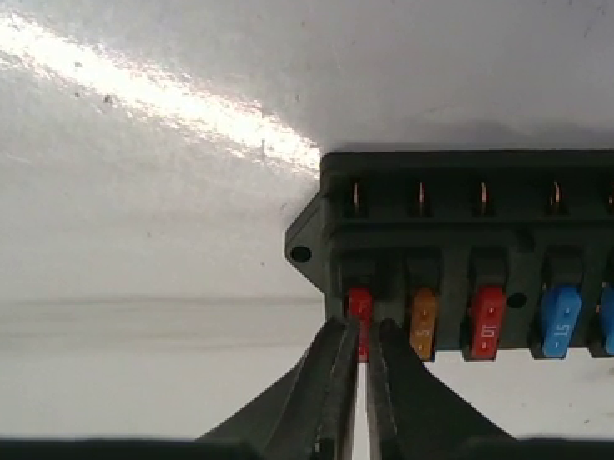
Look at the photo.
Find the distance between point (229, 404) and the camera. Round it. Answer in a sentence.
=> In this image, the depth of point (229, 404) is roughly 9 inches.
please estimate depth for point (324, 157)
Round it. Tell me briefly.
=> Judging by eye, point (324, 157) is 6 inches from the camera.
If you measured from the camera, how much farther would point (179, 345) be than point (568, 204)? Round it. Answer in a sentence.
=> The difference in camera distance, point (179, 345) minus point (568, 204), is 2 inches.
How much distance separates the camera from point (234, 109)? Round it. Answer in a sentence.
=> Relative to the camera, point (234, 109) sits at a depth of 6 inches.
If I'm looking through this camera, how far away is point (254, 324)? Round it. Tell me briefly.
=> Along the camera's viewing axis, point (254, 324) is 8 inches out.
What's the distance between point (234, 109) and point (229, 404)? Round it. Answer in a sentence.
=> In the real scene, point (234, 109) and point (229, 404) are separated by 4 inches, point to point.
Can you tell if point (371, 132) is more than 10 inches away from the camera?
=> Nope
